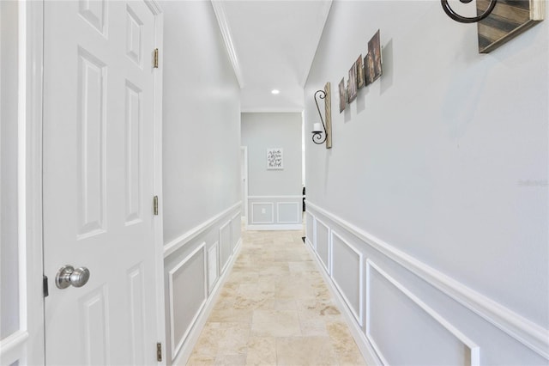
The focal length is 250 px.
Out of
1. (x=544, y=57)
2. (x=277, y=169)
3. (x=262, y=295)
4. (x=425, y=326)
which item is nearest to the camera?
(x=544, y=57)

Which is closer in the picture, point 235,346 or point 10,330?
point 10,330

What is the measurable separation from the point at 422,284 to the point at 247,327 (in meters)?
1.47

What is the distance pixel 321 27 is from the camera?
2.84 m

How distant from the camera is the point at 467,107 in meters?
0.78

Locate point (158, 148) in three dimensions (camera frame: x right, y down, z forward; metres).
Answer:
(-0.58, -0.17, 1.24)

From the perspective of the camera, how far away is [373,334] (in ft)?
4.97

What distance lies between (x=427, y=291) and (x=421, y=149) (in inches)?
22.5

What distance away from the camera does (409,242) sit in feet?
3.63

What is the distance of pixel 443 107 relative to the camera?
2.91ft

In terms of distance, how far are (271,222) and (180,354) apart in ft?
14.7

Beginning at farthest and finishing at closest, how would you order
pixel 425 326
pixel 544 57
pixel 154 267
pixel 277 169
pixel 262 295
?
1. pixel 277 169
2. pixel 262 295
3. pixel 154 267
4. pixel 425 326
5. pixel 544 57

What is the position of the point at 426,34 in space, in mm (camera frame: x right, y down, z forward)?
(604, -587, 980)

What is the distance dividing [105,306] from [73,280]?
0.24 metres

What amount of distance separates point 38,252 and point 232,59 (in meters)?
3.40

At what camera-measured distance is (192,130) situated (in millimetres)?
1812

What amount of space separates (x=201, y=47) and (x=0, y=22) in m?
1.72

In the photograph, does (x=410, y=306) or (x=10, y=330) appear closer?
(x=10, y=330)

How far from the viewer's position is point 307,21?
110 inches

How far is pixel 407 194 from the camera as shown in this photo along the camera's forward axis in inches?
44.8

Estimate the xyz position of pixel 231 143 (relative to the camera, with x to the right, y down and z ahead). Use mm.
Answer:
(-596, -549, 3398)

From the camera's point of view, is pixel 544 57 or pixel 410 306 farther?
pixel 410 306

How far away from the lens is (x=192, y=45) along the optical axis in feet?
6.15
